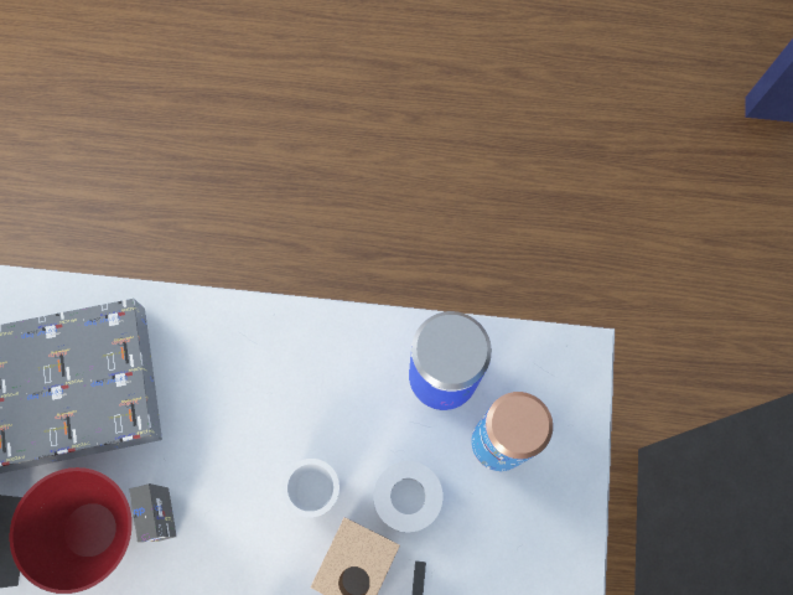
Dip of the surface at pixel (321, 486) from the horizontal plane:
0°
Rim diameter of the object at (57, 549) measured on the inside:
9.8 cm
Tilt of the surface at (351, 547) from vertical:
90°
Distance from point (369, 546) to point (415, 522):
6.0 cm
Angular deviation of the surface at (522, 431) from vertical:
90°
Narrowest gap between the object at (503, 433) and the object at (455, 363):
2.2 cm
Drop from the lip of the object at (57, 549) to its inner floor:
4.7 cm
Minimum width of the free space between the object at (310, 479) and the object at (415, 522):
3.1 cm
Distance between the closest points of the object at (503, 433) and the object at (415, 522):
4.1 cm
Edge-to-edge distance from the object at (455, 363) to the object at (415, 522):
5.3 cm
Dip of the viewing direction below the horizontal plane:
74°
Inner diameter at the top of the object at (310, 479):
4.1 cm
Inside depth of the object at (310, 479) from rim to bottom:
3.1 cm
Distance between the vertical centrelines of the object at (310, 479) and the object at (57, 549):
20.5 cm
